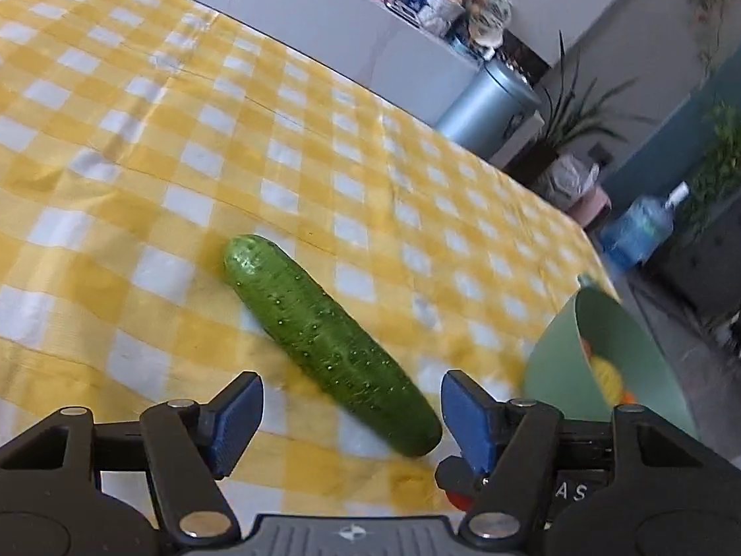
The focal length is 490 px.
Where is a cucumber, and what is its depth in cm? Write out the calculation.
Pixel: (307, 322)
Edges: (227, 244), (432, 448)
Span in the image = sqrt((432 - 227)**2 + (448 - 244)**2) = 289 px
True span ~ 15.7 cm
Distance = focal length * true span / span in the image = 490 * 15.7 / 289 = 26.6 cm
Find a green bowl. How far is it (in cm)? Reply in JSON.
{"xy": [560, 378], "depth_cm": 30.7}
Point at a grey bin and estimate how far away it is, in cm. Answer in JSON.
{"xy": [475, 120], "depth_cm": 163.2}
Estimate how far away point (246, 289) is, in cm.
25.3
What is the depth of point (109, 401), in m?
0.182
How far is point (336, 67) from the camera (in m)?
1.677
